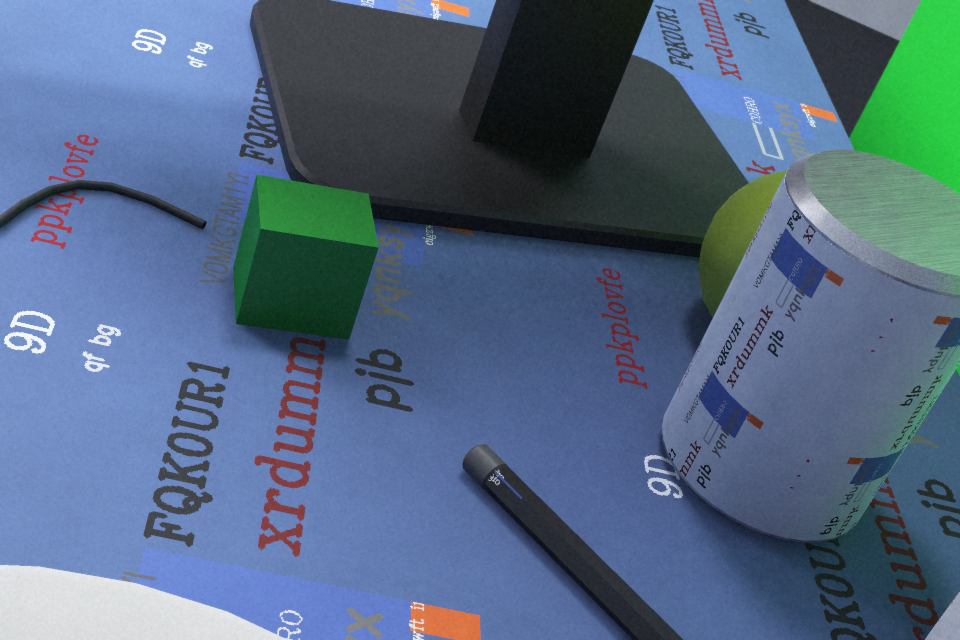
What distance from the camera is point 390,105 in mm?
597

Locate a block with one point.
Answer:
(303,258)

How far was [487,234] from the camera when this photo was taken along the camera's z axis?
1.828 ft

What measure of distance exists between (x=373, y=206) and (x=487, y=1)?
0.248m

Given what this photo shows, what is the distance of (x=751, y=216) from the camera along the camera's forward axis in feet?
1.679

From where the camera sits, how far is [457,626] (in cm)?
38.8

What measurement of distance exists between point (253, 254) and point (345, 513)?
93mm

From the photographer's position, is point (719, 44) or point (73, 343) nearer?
point (73, 343)

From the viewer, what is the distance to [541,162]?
1.959ft

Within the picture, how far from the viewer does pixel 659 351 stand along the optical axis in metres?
0.528

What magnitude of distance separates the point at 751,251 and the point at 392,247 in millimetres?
148

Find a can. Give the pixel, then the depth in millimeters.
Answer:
(823,348), 416 millimeters

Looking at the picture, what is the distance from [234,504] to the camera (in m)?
0.399

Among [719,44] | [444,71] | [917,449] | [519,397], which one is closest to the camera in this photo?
[519,397]

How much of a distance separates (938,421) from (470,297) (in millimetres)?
190

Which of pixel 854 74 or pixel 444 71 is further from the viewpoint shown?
pixel 854 74

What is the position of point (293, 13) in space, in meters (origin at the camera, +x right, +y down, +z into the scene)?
(-0.084, -0.139, 0.638)

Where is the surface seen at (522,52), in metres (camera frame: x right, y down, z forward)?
(0.017, -0.108, 0.572)

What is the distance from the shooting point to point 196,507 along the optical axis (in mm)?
394
